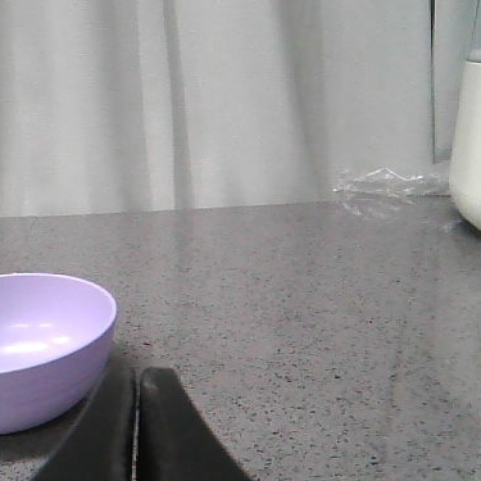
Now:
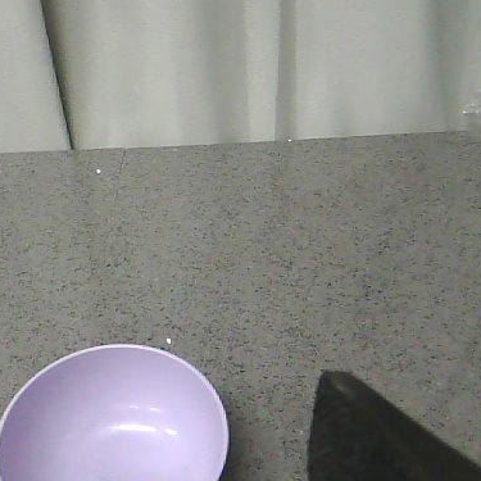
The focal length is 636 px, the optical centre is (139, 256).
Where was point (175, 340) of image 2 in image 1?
hidden
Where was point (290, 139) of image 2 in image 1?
[188, 208]
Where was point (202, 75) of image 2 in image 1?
[107, 150]
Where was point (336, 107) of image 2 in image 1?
[226, 182]
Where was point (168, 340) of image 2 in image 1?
hidden
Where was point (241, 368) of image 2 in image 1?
[139, 329]
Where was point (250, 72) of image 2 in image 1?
[149, 149]
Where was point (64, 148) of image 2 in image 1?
out of view
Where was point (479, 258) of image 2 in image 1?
[353, 262]
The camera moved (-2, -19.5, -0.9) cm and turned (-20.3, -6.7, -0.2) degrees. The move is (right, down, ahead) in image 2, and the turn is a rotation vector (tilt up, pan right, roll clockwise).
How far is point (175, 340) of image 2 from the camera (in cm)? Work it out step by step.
In image 1: hidden, so can't triangulate
Estimated depth ~ 49.3 cm
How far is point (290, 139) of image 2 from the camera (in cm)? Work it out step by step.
In image 1: (188, 208)
Lens distortion: small
Corrected for the turn = (188, 208) rotated by (20.3, 6.7, 0.2) degrees = (274, -38)
Shift in y = -38 - 139 = -177 px
Pixels from centre = -38 - 256 = -294 px
Depth = (focal length * move down - pixels from centre * move ahead) / shift = (636 * (-19.5) - (-294) * (-0.9)) / (-177) = (-12402 - 264.6) / (-177) = -12666.6 / (-177) = 71.6 cm
